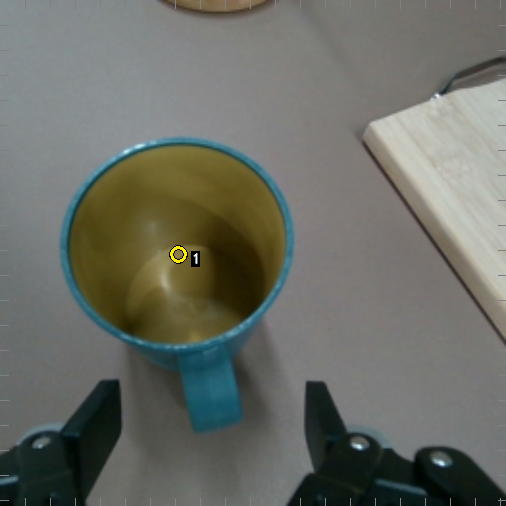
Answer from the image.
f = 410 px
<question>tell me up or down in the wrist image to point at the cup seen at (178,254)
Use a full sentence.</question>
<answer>In the camera picture, the vertical way to aim at the cup seen at (178,254) is up.</answer>
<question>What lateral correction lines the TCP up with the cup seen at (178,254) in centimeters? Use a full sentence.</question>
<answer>The left/right displacement of the cup seen at (178,254) relative to the tool tip is 2.3 cm to the left.</answer>
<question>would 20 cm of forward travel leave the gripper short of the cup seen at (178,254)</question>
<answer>No.</answer>
